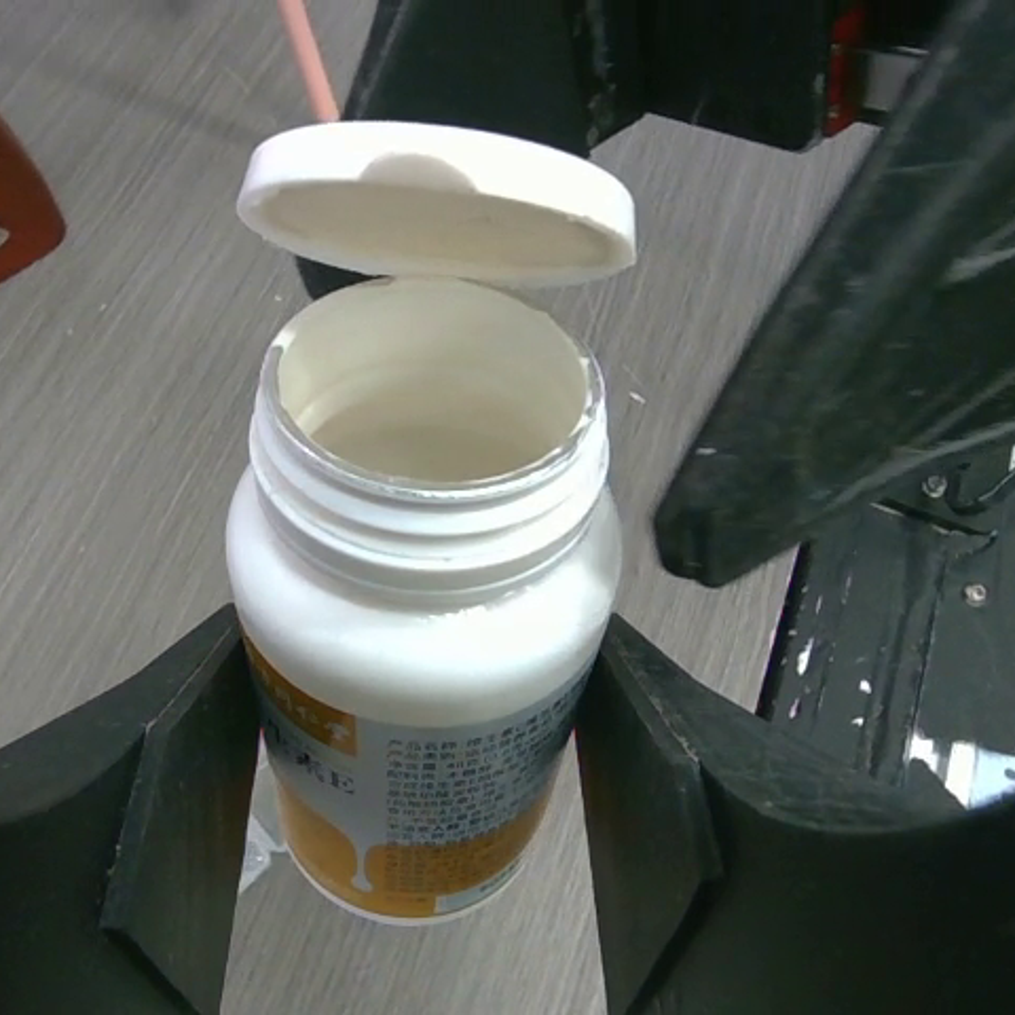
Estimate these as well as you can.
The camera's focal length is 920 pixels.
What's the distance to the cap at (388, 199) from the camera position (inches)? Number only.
3
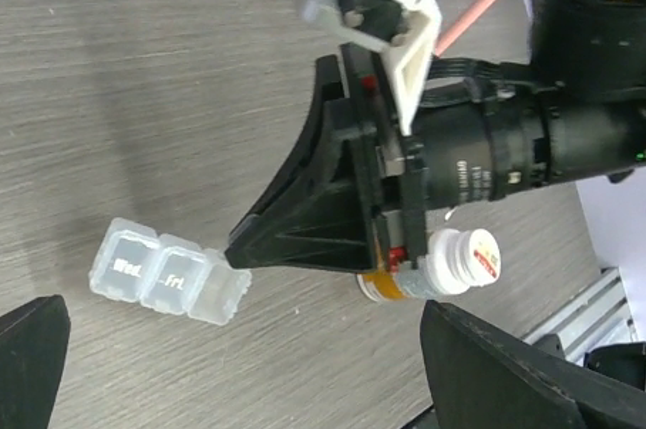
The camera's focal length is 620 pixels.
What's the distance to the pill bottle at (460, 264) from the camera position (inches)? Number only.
17
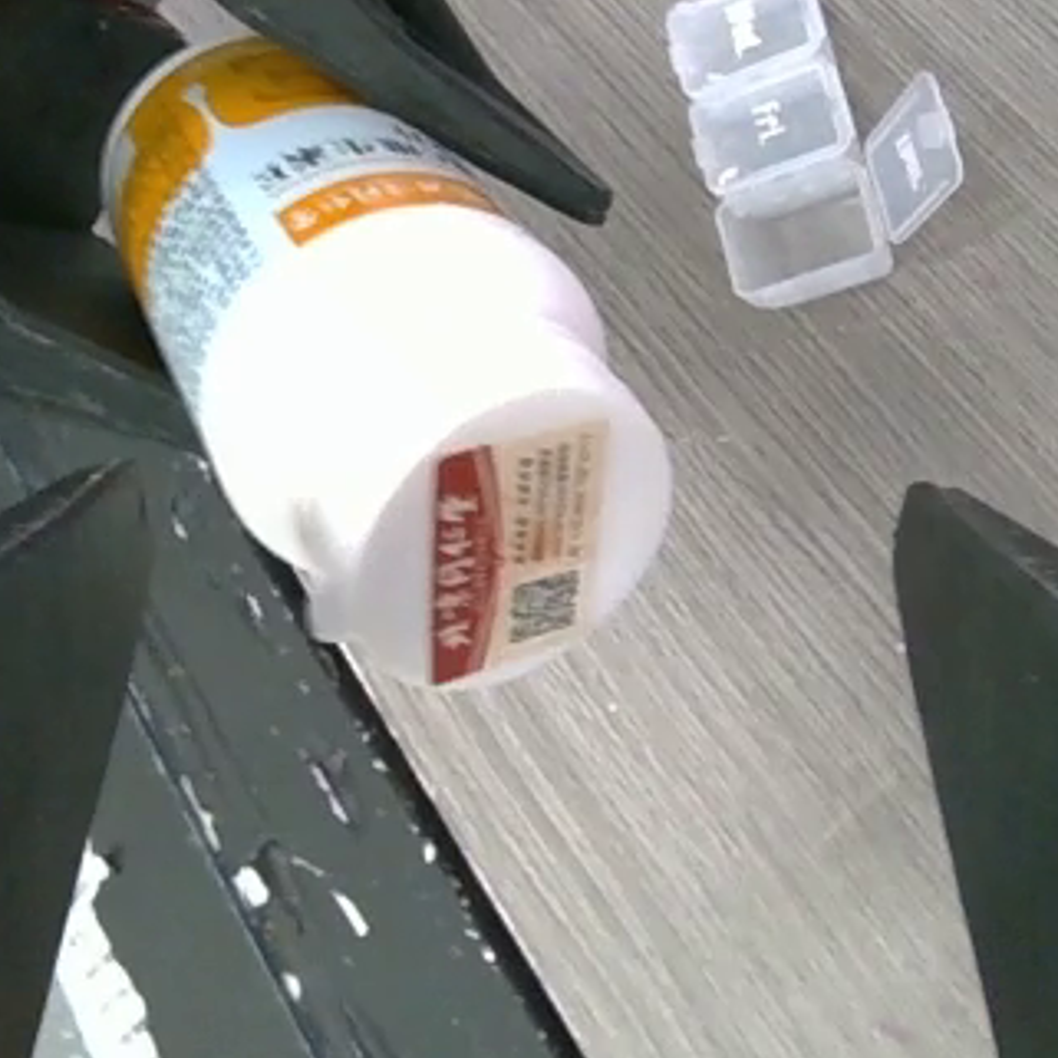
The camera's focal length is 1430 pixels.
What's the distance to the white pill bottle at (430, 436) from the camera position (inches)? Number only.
6
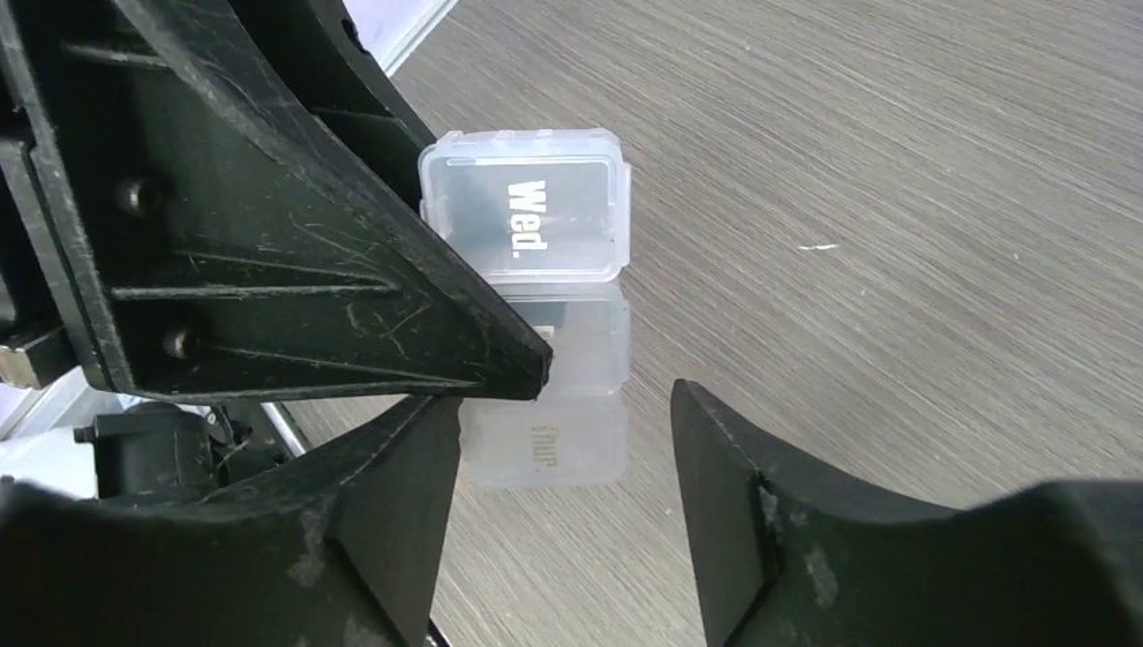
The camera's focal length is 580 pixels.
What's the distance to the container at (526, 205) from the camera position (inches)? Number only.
4
